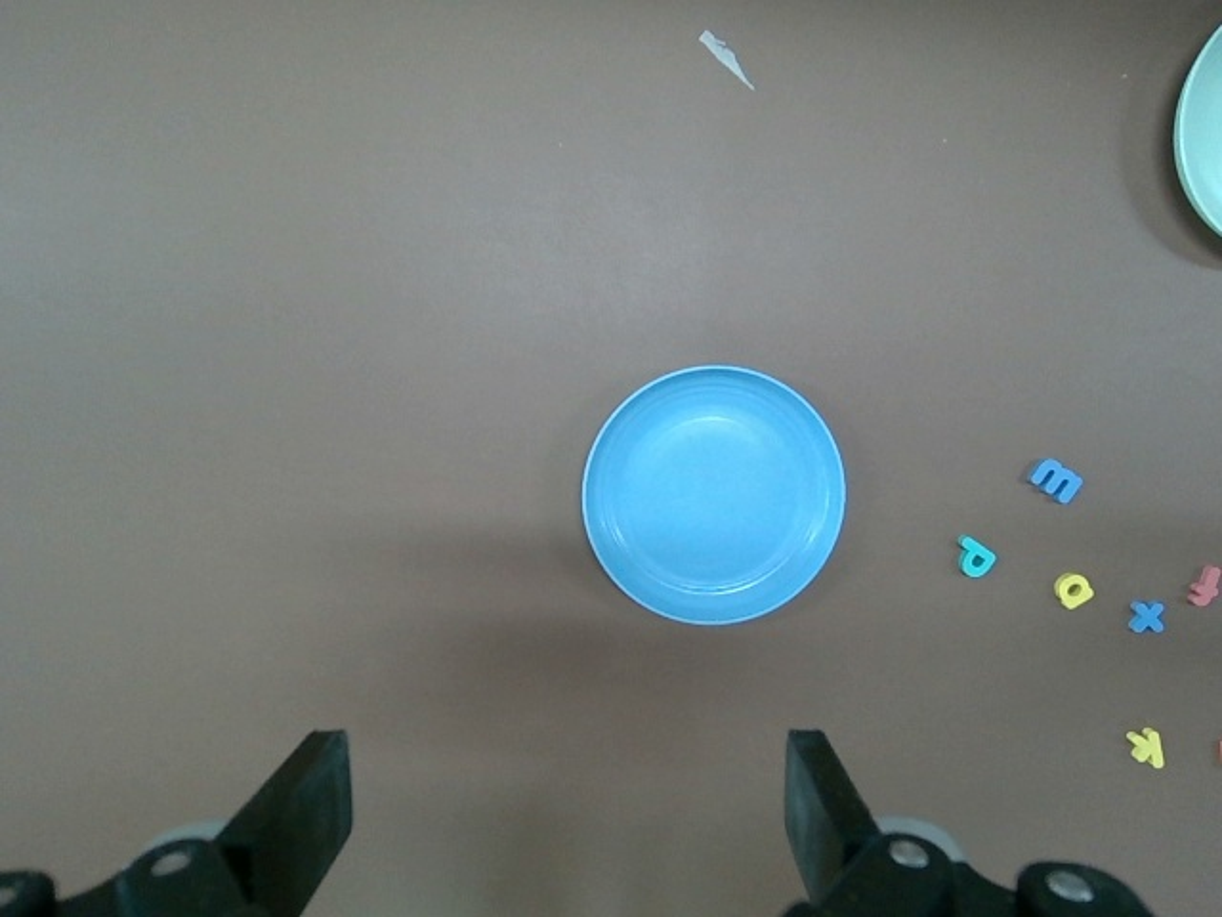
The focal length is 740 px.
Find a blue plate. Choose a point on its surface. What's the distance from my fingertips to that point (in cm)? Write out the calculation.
Where the fingertips would meet: at (570, 746), depth ≈ 16.4 cm
Blue plate: at (715, 472), depth ≈ 57.2 cm
Forward = object depth - fingertip depth = 57.2 - 16.4 = 40.8 cm
Right of the fingertips ≈ 8.6 cm
Down from the fingertips ≈ -5.8 cm
Straight-line distance = √(forward² + right² + down²) = √(40.8² + 8.6² + (-5.8)²) = 42.1 cm
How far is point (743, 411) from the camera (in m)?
0.57
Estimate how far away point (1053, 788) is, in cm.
61.5
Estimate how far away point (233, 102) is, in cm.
54.2
